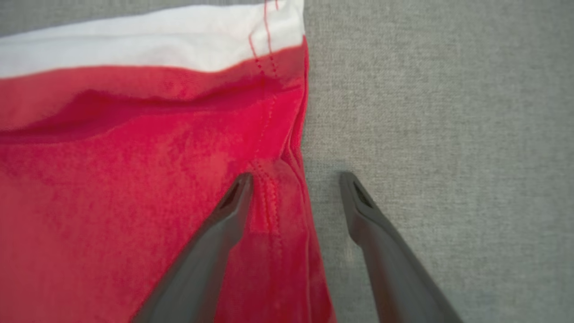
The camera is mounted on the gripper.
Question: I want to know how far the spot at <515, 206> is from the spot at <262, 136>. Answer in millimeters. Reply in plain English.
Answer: 122 mm

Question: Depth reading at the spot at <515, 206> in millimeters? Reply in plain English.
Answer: 98 mm, roughly.

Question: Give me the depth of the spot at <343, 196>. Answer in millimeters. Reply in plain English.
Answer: Approximately 94 mm.

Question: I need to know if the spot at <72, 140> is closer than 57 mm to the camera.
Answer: No

